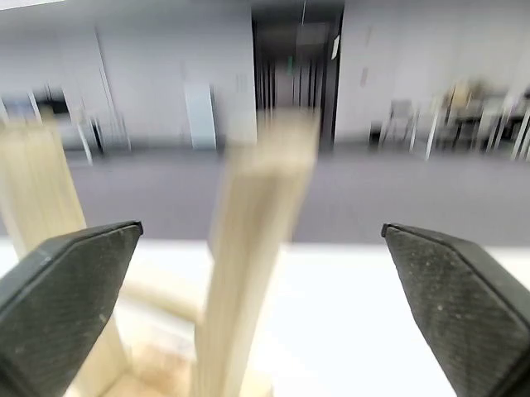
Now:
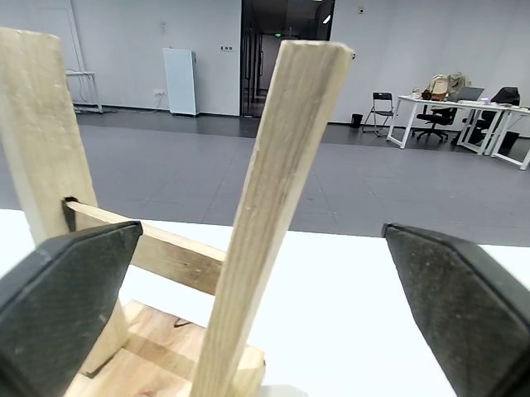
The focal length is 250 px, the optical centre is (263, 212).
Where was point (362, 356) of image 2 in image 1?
out of view
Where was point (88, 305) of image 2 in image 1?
on the gripper
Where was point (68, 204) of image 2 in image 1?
hidden
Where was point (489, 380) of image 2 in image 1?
on the gripper
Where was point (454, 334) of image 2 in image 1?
on the gripper
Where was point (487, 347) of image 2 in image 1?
on the gripper
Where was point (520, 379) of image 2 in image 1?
on the gripper
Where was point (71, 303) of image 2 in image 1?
on the gripper
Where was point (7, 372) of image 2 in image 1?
on the gripper
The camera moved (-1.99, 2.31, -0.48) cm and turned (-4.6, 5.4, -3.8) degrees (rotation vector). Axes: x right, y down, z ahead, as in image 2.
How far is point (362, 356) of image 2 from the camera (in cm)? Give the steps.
Match in image 1: out of view, so can't triangulate
Estimated depth ≈ 25.4 cm
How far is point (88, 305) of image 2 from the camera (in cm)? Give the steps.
Match in image 1: it moves with the camera, so can't triangulate
Estimated depth ≈ 7.7 cm
